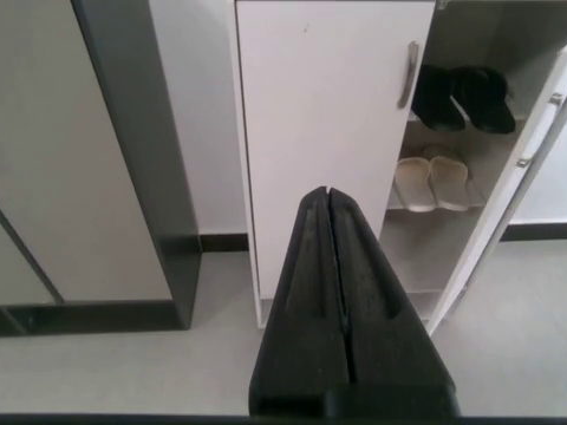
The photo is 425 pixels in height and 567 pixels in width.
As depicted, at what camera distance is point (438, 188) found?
2.382 feet

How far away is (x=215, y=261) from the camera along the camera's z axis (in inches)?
39.79

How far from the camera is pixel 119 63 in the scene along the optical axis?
52.7cm

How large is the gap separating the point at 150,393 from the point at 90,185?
0.45 metres

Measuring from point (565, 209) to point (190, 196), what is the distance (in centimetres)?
99.8

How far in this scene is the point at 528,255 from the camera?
39.54 inches

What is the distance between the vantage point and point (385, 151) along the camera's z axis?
56.2cm

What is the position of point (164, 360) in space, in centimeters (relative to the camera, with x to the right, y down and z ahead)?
(-25.4, 31.8, 82.8)

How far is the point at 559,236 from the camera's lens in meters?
1.05

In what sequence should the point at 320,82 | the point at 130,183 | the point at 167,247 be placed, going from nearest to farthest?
the point at 320,82 → the point at 130,183 → the point at 167,247

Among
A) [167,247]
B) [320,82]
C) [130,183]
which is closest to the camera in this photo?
[320,82]

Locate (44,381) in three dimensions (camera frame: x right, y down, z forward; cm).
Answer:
(-49.0, 34.8, 79.6)

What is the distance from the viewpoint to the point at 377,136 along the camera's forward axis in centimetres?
54.5

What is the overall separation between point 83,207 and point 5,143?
0.439 feet

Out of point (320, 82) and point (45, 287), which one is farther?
point (45, 287)

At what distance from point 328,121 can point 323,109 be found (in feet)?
0.07

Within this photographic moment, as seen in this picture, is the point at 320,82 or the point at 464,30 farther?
the point at 464,30

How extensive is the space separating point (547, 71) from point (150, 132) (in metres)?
0.62

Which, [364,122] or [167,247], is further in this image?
[167,247]

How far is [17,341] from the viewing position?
0.85 metres

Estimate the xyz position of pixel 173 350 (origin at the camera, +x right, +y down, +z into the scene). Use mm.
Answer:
(-241, 301, 844)

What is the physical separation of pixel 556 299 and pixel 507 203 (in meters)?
0.47

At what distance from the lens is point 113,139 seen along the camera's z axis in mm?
538
